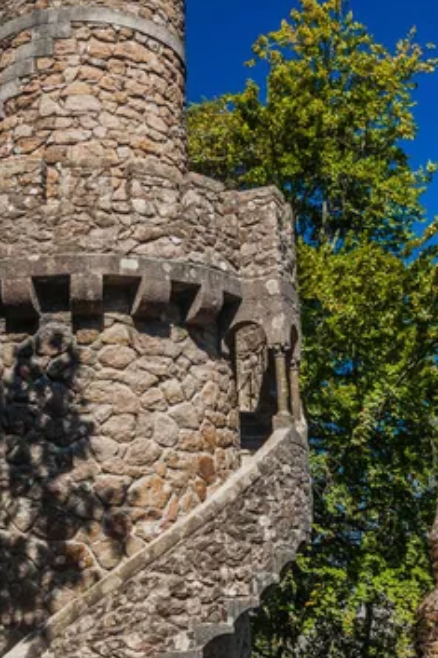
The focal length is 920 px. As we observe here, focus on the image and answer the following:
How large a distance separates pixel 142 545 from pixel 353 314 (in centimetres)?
789

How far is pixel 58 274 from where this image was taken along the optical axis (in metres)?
8.88

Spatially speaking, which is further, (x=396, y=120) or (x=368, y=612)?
(x=396, y=120)

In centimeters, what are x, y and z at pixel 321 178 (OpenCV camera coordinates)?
(216, -318, 1923)

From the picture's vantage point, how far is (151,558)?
7.86 m

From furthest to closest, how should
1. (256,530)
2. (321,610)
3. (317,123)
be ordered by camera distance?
(317,123)
(321,610)
(256,530)

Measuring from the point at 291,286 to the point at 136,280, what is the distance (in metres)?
2.20

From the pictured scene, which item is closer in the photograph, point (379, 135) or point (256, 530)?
point (256, 530)

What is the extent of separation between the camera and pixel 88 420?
8.99 metres

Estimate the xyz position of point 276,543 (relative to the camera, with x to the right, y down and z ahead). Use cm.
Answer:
(55, 201, 891)

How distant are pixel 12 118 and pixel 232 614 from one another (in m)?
5.78

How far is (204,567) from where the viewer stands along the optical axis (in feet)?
26.8

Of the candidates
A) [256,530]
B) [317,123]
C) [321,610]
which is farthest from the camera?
[317,123]

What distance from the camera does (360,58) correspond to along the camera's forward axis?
19.4 meters

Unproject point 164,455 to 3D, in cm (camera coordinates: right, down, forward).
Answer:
(-53, 124, 922)

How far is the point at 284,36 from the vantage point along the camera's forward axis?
20247 mm

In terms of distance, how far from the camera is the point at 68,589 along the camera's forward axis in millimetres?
8657

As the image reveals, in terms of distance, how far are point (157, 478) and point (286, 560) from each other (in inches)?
57.2

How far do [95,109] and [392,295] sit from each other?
25.6ft

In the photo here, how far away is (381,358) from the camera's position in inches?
643

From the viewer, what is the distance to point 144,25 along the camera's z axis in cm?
1061

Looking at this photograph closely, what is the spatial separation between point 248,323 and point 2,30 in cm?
450

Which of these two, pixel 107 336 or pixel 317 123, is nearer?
pixel 107 336
